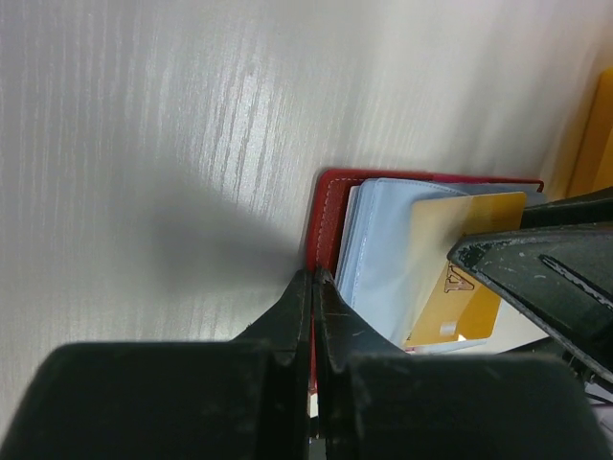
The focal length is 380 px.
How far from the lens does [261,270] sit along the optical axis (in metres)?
0.136

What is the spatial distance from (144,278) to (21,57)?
0.063 metres

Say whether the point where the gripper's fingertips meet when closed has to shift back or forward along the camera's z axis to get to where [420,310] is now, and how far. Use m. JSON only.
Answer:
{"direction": "forward", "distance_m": 0.026}

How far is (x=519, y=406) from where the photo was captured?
30mm

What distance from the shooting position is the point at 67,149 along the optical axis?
0.292ft

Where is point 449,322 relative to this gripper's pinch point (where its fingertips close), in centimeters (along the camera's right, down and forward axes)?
(6.7, 2.6, 3.5)

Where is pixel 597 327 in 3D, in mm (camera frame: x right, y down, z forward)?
(113, 38, 147)

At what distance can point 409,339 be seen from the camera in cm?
18.0

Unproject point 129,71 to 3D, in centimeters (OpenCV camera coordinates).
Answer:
(-4.4, -3.8, 8.9)

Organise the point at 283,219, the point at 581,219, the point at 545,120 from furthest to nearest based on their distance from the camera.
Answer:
the point at 545,120 > the point at 581,219 > the point at 283,219

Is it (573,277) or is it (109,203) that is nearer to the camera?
(109,203)

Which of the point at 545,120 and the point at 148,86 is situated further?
the point at 545,120

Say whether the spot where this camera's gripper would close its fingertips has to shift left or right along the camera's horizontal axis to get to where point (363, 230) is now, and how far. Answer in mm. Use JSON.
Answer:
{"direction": "right", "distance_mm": 19}

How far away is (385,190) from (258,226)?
49 millimetres

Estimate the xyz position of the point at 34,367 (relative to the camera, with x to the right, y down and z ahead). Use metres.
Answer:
(-0.079, 0.039, 0.106)

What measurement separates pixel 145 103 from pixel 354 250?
8.7cm

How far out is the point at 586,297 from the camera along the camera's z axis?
145 mm

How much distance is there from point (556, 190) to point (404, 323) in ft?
0.461

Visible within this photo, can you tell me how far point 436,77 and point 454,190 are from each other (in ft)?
0.152

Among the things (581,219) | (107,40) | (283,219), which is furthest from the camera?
(581,219)

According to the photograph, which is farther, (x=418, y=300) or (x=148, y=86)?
(x=418, y=300)

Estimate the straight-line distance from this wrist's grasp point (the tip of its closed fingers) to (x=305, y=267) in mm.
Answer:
7

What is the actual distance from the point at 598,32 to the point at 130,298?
241mm

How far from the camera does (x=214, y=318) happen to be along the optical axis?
5.23 inches

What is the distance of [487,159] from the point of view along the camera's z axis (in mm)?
180

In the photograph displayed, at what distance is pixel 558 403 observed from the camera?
3.0cm

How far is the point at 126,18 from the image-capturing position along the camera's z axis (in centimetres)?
8.5
